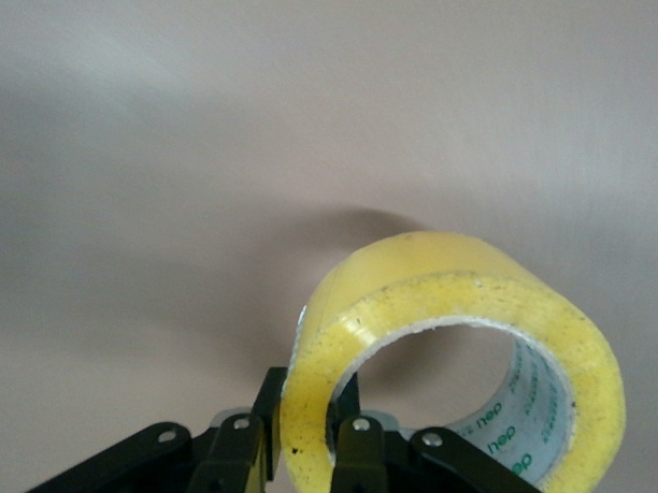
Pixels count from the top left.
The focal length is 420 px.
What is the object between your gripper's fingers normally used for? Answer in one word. Sticking
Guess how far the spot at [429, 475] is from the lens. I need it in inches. 4.0
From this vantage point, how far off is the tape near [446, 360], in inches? 9.1
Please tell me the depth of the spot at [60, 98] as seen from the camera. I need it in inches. 8.0
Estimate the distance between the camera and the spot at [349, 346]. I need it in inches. 5.0
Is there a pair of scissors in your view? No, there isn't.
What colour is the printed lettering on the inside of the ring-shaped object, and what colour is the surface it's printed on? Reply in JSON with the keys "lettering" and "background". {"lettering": "green", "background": "white"}
